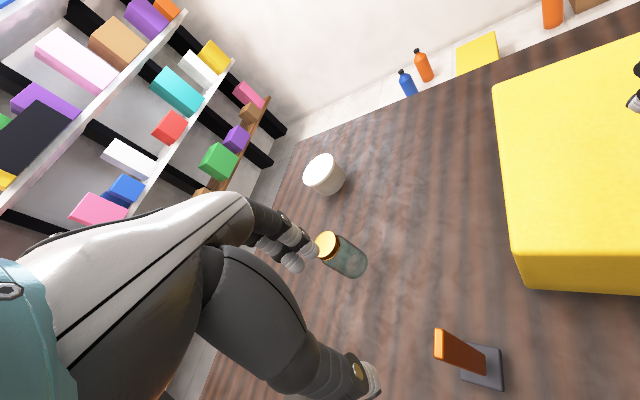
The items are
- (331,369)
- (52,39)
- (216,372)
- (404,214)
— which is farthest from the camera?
(52,39)

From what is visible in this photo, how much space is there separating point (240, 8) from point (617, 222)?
2702mm

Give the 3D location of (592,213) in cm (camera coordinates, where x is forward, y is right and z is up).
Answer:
(25.7, 27.9, -1.4)

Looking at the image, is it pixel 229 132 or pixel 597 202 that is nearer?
pixel 597 202

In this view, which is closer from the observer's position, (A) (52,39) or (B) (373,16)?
(A) (52,39)

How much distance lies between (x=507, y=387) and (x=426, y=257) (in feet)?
0.684

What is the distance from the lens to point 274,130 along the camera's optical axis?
2812 mm

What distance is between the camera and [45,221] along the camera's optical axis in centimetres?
149.0

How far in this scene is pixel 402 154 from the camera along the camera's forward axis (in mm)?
661

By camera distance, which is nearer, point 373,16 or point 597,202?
point 597,202

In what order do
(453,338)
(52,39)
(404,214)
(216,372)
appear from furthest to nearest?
1. (52,39)
2. (216,372)
3. (404,214)
4. (453,338)

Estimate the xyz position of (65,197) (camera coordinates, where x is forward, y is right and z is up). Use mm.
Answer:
(1568, -1585, 16)

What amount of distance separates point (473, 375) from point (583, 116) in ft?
1.185

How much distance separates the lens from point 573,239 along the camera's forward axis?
0.841 ft

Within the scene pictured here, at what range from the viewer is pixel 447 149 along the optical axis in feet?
1.904

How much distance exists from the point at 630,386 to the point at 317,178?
620 millimetres

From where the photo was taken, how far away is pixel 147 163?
1.590 m

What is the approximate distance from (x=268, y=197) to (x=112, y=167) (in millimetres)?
1252

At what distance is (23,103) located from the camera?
119.2 centimetres

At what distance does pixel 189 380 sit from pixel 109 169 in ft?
5.401

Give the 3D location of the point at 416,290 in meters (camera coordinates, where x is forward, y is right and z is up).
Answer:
(0.463, 0.177, -0.166)

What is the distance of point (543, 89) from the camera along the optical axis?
0.359 metres

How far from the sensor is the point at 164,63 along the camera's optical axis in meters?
2.132
